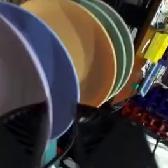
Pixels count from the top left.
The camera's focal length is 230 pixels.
(1) What's the z-distance of the point at (52, 71) from the camera?
Solution: around 9.3 in
(2) How far do you reckon the orange plate at (86, 48) is from the point at (52, 71)?
Solution: around 3.8 in
(3) Need to know if the orange plate at (86, 48) is further from the camera than the point at (90, 139). (Y/N)
Solution: Y
(4) How far does the camera sit from the point at (1, 55)?
Solution: around 8.1 in
